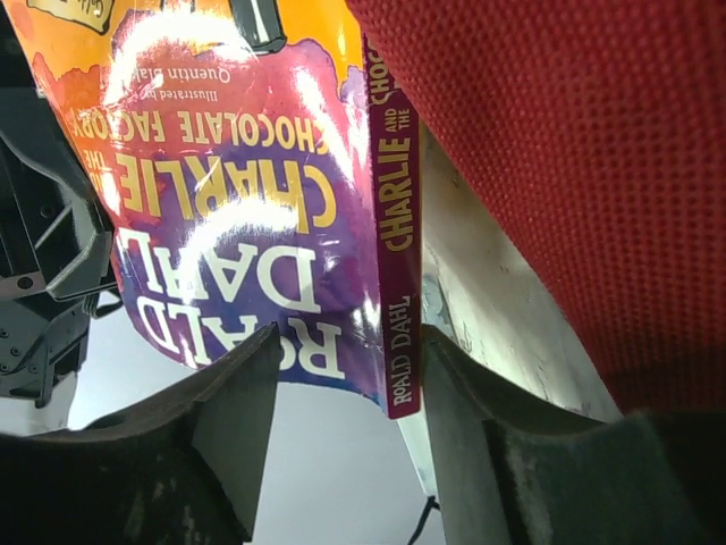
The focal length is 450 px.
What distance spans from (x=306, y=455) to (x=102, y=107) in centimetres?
65.0

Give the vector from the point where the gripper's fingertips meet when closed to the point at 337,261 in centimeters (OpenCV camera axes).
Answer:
(-0.2, -2.3, -2.3)

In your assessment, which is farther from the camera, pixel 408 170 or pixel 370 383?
pixel 370 383

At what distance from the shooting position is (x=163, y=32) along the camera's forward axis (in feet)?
0.391

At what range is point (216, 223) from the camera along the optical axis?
139 millimetres

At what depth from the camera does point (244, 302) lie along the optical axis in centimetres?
14.6

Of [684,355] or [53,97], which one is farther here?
[53,97]

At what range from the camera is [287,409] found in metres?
0.689

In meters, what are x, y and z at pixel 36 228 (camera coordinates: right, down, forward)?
(-0.151, -0.022, 0.201)

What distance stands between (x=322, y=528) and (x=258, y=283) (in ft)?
2.295

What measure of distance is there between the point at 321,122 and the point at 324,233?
30 mm

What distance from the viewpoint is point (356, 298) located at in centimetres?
12.7

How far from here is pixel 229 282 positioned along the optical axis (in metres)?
0.145

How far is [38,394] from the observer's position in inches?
11.45

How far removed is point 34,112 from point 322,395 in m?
0.570

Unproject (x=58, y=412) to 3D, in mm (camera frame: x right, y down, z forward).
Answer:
(-225, 100, 320)

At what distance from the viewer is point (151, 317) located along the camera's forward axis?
16.9 cm

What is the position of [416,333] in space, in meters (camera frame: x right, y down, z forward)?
(0.014, 0.017, 0.128)

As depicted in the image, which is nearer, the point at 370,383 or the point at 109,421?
the point at 109,421

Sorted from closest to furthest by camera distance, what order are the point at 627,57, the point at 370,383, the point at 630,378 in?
the point at 627,57, the point at 630,378, the point at 370,383

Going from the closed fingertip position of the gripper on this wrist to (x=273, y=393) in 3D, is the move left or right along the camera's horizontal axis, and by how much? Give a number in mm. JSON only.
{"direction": "left", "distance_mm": 22}

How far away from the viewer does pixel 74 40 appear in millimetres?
140

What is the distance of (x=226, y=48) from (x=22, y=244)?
0.174 meters

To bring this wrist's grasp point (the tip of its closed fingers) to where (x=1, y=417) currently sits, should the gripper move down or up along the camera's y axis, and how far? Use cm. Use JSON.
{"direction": "down", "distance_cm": 7.3}

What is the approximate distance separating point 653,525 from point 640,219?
0.182 ft

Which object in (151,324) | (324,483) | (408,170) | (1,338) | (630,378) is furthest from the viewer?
(324,483)

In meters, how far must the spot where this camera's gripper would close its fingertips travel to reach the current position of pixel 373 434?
0.607
